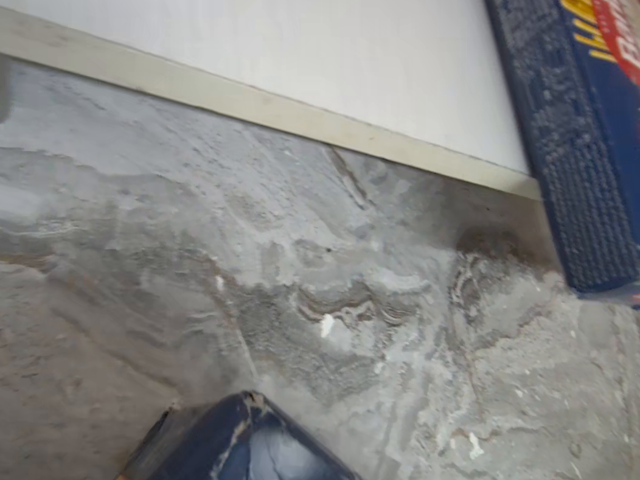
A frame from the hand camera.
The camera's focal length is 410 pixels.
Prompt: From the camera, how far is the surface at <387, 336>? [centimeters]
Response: 23.6 cm

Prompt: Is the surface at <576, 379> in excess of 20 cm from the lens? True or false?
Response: true

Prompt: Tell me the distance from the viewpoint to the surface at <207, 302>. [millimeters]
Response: 179 mm

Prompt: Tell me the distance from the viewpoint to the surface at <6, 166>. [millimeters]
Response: 149 mm

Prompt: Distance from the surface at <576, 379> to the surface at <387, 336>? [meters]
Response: 0.188 m

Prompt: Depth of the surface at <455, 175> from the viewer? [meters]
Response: 0.231 m

